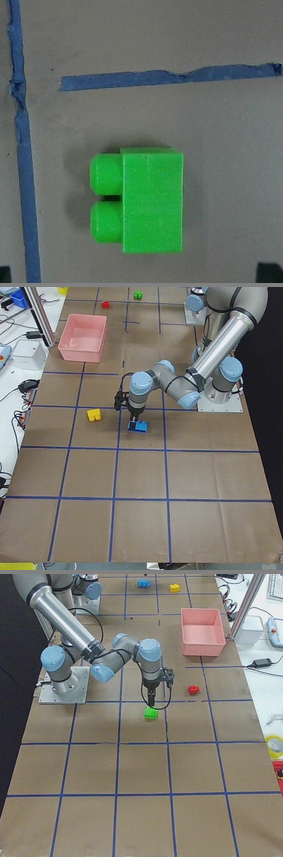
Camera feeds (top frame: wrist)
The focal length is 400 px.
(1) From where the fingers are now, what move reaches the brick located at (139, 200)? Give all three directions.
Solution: The move is 1 centimeter right, 0 centimeters up and 9 centimeters forward.
